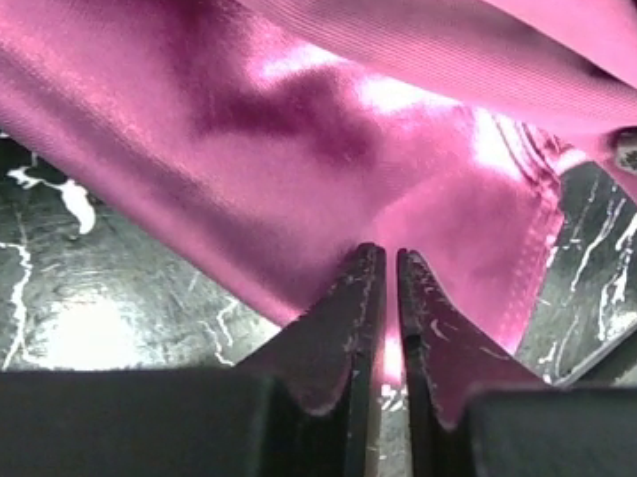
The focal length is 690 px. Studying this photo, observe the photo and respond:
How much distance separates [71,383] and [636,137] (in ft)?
0.48

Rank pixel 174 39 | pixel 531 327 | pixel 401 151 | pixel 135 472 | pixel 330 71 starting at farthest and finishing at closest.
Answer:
pixel 531 327, pixel 401 151, pixel 330 71, pixel 174 39, pixel 135 472

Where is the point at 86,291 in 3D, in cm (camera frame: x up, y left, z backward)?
(-1.0, 4.3, -13.6)

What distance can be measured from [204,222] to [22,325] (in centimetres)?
3.8

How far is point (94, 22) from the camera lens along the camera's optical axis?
10.2cm

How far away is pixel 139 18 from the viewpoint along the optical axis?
106 millimetres

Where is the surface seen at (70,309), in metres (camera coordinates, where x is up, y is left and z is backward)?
(-0.013, 0.046, -0.136)

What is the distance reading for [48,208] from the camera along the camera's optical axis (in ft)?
0.40

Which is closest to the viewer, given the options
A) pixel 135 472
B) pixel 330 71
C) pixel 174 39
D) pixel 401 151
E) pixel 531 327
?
pixel 135 472

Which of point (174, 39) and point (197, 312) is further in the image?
point (197, 312)

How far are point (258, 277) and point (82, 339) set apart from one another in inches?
1.44

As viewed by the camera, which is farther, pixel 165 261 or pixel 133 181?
pixel 165 261

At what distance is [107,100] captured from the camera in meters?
0.11

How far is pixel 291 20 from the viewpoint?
0.11 m

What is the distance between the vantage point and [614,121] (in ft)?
0.48

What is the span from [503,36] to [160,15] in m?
0.06

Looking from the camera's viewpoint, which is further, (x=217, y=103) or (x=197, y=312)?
(x=197, y=312)

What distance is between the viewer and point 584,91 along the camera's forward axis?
13.6 centimetres

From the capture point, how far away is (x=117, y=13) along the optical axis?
103 millimetres

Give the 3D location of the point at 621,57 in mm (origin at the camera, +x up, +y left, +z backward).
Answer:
(37, -62, -132)

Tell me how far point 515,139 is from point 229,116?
92mm

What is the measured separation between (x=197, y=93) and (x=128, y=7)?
0.060 feet

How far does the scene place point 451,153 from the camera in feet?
0.55
